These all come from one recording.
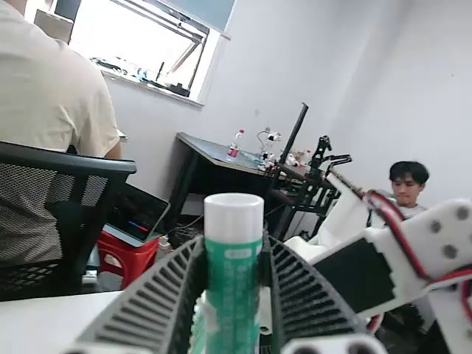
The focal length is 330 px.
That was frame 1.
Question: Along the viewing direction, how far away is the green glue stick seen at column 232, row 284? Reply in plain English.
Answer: The green glue stick seen at column 232, row 284 sits about 0.12m away.

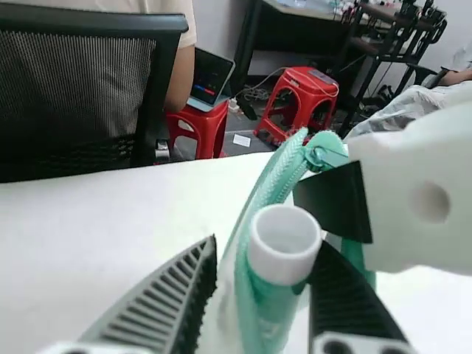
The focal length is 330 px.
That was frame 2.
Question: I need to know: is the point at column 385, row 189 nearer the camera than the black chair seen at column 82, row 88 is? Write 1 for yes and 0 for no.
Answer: 1

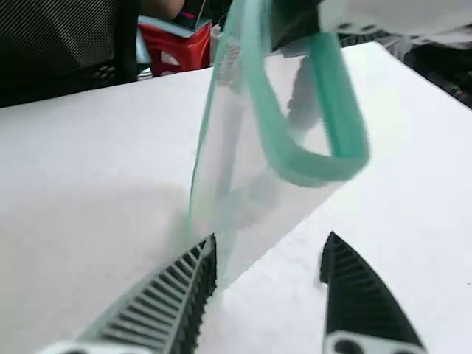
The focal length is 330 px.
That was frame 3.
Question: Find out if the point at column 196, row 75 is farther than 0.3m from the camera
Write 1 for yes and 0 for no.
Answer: 1

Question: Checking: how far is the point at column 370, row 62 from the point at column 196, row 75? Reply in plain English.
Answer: approx 0.31m

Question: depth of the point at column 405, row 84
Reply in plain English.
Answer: Approximately 0.55m.

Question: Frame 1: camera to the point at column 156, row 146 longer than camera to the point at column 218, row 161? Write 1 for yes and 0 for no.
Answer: 1

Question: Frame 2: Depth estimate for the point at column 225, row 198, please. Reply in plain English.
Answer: Roughly 0.44m.

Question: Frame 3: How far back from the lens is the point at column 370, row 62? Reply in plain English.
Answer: About 0.59m from the camera.

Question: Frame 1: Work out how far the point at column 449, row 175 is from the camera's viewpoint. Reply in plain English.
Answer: Estimated at 2.41m.

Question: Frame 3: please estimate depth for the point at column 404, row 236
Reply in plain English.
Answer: The point at column 404, row 236 sits about 0.35m away.

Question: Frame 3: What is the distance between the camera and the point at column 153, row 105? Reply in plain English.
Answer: That's 0.43m.

